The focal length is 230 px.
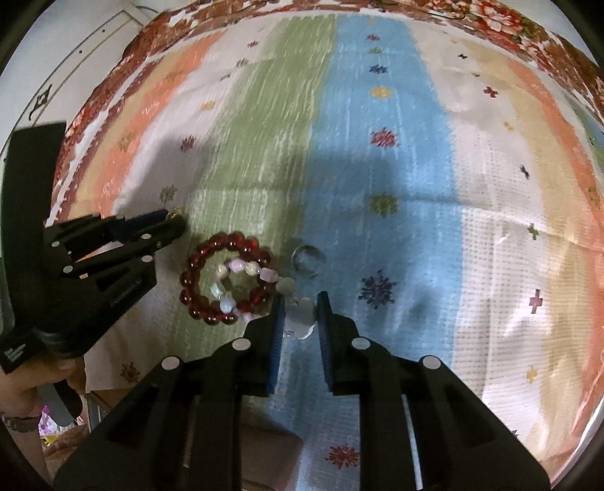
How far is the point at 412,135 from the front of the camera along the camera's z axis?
16.0cm

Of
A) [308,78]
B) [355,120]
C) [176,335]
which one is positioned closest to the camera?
[176,335]

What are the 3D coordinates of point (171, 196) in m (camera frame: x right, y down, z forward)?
(-0.120, -0.044, 0.187)

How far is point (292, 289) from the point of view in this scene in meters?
0.13

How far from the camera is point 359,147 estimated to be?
6.50 inches

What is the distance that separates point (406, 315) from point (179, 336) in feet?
0.53

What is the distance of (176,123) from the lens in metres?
0.22

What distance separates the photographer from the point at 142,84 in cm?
30.7

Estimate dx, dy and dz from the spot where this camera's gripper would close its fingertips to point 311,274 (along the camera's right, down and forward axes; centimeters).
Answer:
(0.5, -1.8, 1.7)

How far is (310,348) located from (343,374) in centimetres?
7.1

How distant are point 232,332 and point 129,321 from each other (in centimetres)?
10.9

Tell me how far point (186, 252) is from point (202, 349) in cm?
7.5

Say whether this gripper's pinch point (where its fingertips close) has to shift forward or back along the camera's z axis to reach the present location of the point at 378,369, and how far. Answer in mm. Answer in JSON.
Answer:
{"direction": "back", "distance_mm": 67}

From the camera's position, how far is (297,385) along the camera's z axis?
5.00 inches

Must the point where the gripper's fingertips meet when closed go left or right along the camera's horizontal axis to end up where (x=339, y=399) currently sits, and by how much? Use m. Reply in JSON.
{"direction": "right", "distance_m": 0.022}

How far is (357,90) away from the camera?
0.609 ft

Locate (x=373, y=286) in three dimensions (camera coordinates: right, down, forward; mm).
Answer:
(44, 26, 137)

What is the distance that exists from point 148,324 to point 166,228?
8.3cm

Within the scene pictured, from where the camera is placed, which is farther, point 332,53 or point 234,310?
point 332,53

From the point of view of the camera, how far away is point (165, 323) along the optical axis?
0.502 ft

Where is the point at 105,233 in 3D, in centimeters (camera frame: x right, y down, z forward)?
(-15.1, -0.8, 13.1)

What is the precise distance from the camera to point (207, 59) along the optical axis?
0.27 metres

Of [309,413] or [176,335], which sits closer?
[309,413]

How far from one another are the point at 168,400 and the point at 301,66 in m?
0.30

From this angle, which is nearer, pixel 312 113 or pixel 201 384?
pixel 201 384

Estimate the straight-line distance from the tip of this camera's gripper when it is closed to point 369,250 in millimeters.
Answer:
55

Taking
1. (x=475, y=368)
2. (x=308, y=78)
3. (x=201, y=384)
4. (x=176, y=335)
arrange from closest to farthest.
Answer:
1. (x=201, y=384)
2. (x=475, y=368)
3. (x=176, y=335)
4. (x=308, y=78)
